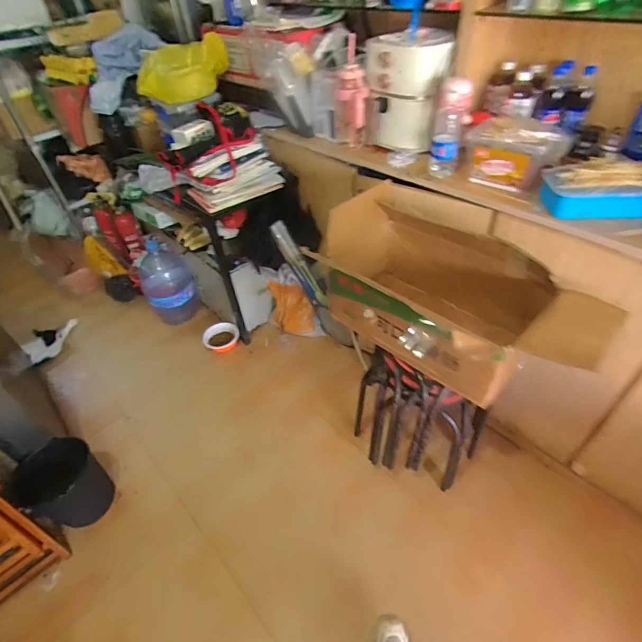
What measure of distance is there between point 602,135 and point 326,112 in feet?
2.633

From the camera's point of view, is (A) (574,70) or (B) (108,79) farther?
(B) (108,79)

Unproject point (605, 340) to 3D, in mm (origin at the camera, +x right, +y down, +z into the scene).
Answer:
(605, 41, 835)

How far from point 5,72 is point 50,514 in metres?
1.963

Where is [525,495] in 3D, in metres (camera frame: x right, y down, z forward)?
(0.671, 0.573, 1.289)

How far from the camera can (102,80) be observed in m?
1.712

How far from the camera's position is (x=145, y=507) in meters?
1.379

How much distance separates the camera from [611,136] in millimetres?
980

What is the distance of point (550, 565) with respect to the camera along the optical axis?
112.8cm

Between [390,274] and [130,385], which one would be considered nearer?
[390,274]

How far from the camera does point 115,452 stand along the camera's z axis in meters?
1.550

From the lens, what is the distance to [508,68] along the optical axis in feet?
3.714

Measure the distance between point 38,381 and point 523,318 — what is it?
1.830 metres

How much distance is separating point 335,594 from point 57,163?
7.721 ft

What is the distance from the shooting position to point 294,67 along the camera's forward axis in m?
1.275

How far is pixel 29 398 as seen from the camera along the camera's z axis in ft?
5.075

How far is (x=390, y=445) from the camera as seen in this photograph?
1.255 meters

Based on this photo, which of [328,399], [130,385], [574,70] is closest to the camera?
[574,70]

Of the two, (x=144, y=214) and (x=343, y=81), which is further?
(x=144, y=214)

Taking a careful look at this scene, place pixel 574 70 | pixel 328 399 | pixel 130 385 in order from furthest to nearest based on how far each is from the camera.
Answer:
pixel 130 385 → pixel 328 399 → pixel 574 70

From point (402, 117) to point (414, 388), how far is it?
82.3 cm

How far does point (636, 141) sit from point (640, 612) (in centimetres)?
127.3

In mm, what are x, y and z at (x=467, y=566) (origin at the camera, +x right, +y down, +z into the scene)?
(430, 717, 1150)
